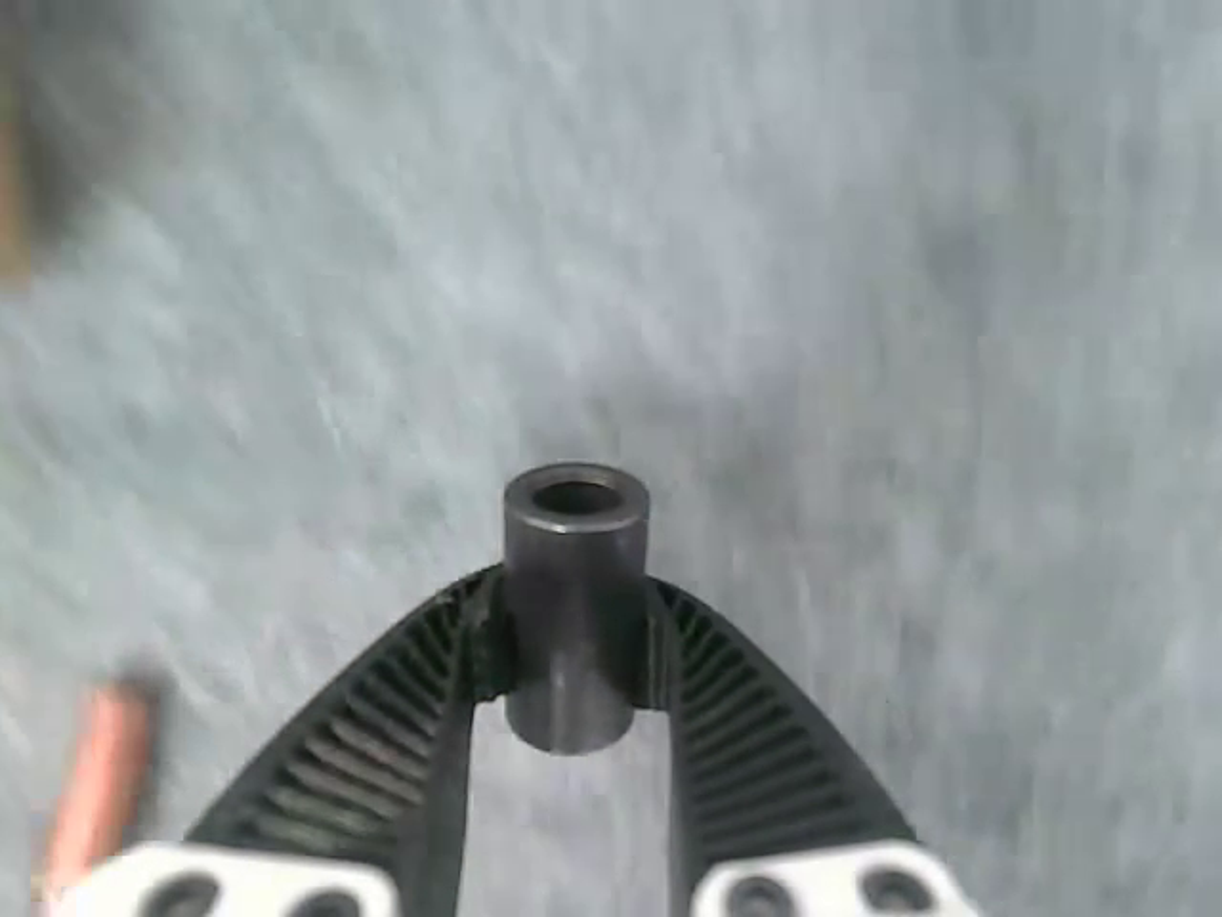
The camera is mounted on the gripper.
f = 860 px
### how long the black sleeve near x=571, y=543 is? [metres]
0.041 metres

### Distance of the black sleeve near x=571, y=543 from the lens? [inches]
4.2 inches

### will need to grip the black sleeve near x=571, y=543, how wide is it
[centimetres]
1.9 centimetres

